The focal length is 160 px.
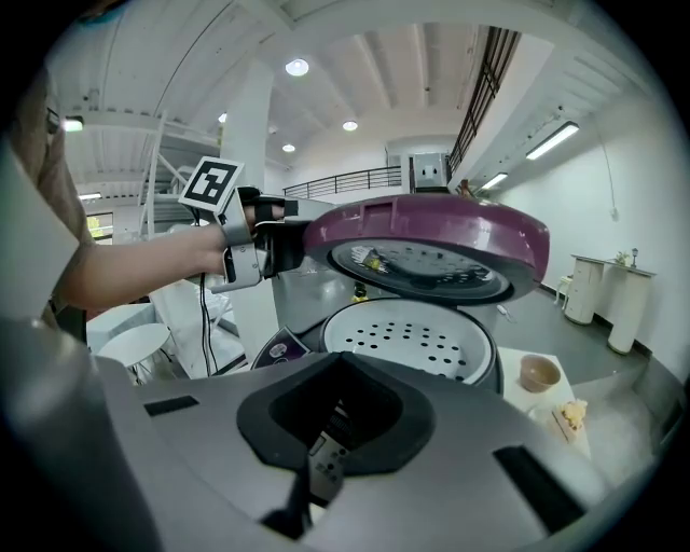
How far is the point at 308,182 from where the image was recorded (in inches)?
264.51

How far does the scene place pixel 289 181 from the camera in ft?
23.205

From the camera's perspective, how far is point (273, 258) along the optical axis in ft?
0.709

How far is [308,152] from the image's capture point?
21.194 ft

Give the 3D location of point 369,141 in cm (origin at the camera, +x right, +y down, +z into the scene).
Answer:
(101.4, -550.2, 567.3)

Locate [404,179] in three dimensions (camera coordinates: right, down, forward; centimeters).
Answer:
(95.0, -149.2, 229.1)

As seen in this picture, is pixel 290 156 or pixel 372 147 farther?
pixel 290 156

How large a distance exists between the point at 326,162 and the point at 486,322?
782.4 centimetres

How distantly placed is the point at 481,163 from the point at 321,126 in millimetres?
6414

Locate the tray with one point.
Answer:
[415, 334]

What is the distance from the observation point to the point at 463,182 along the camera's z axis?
3.267m

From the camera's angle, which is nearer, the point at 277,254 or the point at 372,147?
the point at 277,254

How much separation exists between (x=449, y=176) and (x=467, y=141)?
223.4 cm

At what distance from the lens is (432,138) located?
15.834ft

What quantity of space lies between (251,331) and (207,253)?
119.0 centimetres

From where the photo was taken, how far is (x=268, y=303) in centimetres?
118.7

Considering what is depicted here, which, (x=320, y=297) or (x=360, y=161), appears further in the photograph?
(x=360, y=161)

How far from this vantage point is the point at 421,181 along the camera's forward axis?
6356 millimetres
